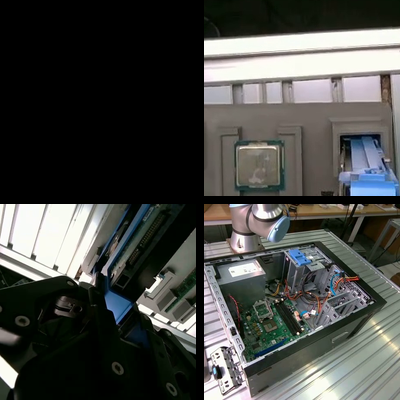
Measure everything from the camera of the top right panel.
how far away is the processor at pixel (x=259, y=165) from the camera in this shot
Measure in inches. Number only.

10.0

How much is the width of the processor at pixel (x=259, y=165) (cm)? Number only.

3.7

